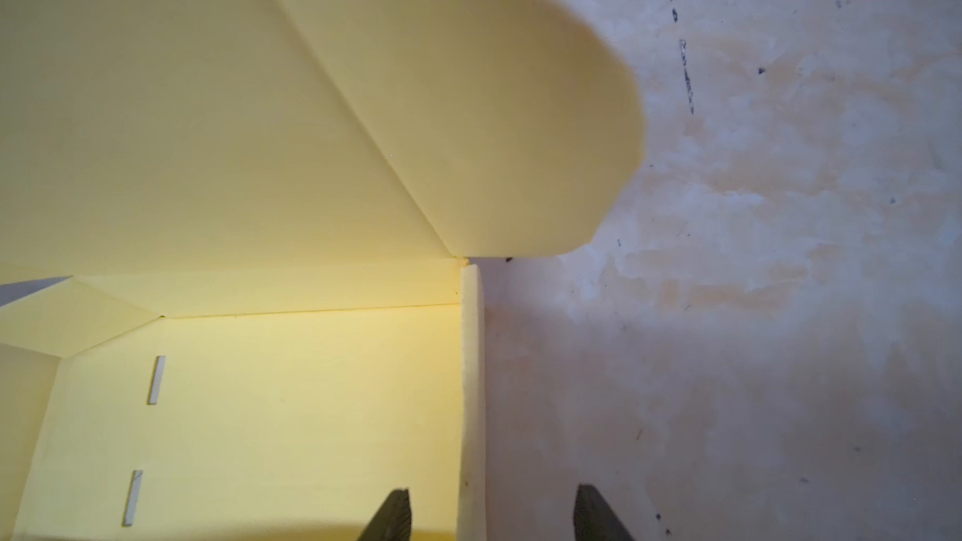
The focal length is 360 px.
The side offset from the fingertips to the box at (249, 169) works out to 49 mm left.
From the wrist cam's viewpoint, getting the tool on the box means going up.
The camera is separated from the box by 75 mm.
